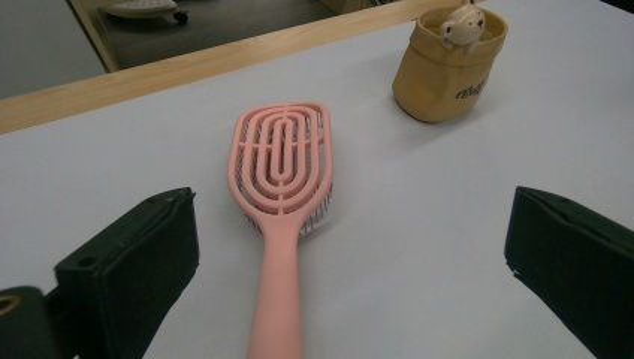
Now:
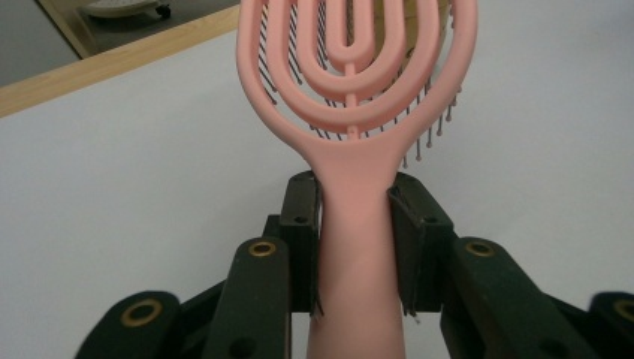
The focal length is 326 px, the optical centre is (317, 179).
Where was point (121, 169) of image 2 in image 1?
[200, 172]
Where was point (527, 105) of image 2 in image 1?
[552, 147]
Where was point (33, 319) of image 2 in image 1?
hidden
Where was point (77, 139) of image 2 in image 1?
[155, 141]
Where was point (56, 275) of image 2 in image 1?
hidden
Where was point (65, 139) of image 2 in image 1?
[143, 140]
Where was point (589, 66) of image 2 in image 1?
[604, 119]
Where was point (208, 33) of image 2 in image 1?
[261, 53]
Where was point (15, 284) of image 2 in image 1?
hidden
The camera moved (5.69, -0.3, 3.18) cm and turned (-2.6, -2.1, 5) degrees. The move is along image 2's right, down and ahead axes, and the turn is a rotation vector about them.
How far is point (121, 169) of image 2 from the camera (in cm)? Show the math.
Same point in image 1: (200, 172)
Lens distortion: small
Without the rotation = (200, 172) rotated by (2.6, 2.1, -5) degrees = (212, 167)
Parallax in x = 212 − 121 = 91 px
Pixels from centre = 212 − 317 = -105 px
Depth = (focal length × move right − pixels from centre × move ahead) / parallax = (326 × 5.69 − (-105) × 3.18) / 91 = (1854.94 − (-333.9)) / 91 = 2188.84 / 91 = 24.1 cm
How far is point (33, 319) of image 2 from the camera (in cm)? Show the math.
Same point in image 1: hidden, so can't triangulate
Depth by eye ≈ 17.6 cm
